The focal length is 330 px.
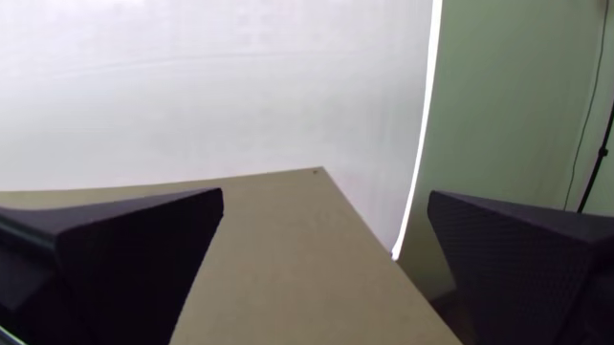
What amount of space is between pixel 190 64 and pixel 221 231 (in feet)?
0.919

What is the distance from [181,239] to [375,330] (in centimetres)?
29.0

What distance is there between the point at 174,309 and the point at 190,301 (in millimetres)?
296

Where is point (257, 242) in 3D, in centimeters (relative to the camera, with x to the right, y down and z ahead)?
(-6.6, 9.5, 43.4)

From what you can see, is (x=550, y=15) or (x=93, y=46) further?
(x=550, y=15)

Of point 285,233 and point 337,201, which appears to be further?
point 337,201

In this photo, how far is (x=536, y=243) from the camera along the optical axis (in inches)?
2.13

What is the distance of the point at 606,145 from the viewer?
2.341ft

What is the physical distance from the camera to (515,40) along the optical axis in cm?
69.7

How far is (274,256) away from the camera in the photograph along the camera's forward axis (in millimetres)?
411

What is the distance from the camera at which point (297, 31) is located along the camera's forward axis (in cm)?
53.9

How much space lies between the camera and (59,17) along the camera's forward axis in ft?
1.285

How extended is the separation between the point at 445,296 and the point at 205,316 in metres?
1.132

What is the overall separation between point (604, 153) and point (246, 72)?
3.473 feet

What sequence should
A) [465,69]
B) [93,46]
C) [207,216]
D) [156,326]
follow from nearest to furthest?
[156,326], [207,216], [93,46], [465,69]

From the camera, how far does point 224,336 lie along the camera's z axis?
300 mm

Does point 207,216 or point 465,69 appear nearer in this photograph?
point 207,216

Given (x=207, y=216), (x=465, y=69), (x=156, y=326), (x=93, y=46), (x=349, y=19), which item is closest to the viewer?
(x=156, y=326)

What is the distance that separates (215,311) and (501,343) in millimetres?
321

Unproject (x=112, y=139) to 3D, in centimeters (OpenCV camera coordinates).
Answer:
(-35.2, -4.6, 51.9)

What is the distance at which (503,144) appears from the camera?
86.4 cm

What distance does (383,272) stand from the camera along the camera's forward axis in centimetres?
38.5

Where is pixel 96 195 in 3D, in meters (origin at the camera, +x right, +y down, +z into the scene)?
(-0.365, 0.056, 0.487)
